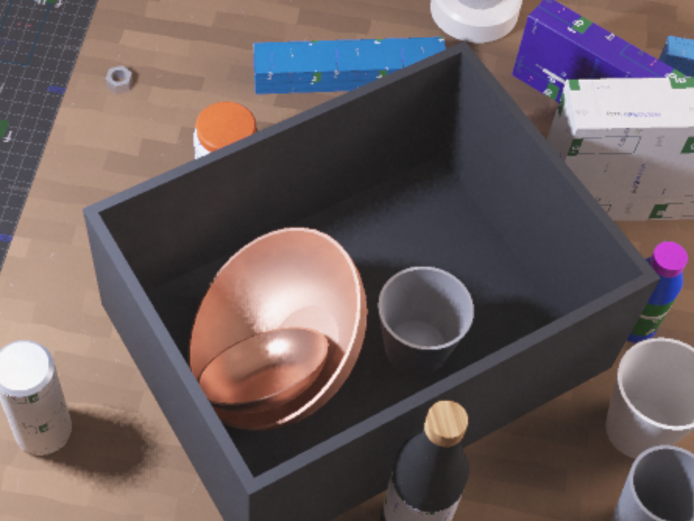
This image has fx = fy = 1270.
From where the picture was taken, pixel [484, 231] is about 1.3 m away.
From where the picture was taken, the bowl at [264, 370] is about 1.2 m away.
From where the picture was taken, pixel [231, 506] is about 1.1 m away.
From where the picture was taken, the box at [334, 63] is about 1.4 m away.
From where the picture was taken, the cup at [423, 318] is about 1.2 m away.
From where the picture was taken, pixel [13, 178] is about 2.2 m away.
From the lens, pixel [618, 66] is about 1.3 m away.
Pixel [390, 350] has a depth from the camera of 1.2 m.
